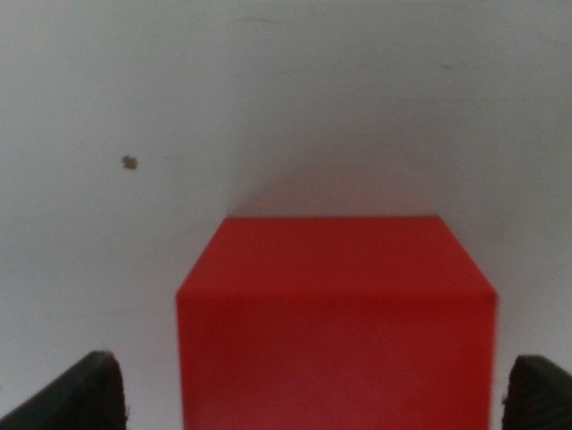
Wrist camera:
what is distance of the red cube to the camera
Roughly 9.9 centimeters.
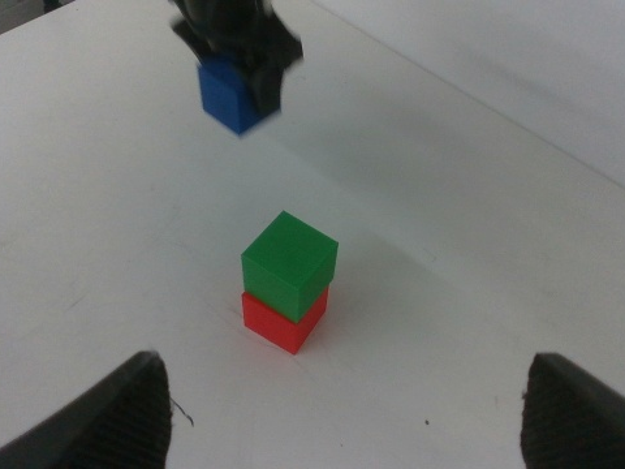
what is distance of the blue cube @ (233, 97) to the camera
Roughly 45.9 centimeters.
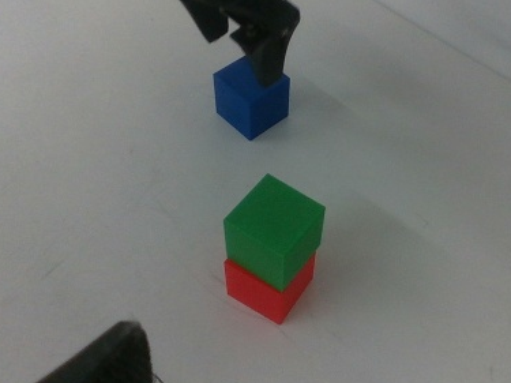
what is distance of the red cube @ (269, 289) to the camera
Roughly 44.3 centimeters.
